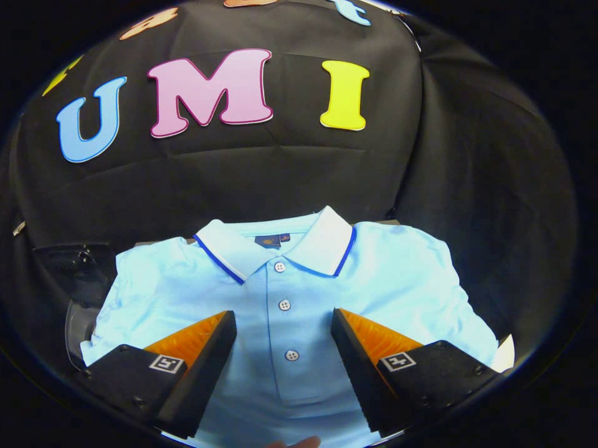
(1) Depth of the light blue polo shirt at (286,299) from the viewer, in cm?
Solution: 15.5 centimetres
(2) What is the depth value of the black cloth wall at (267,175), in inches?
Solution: 24.3 inches
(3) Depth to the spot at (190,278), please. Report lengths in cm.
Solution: 16.6 centimetres
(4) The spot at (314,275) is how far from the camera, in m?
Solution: 0.177 metres
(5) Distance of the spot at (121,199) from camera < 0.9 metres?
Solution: yes
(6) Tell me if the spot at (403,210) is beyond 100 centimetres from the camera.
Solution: no
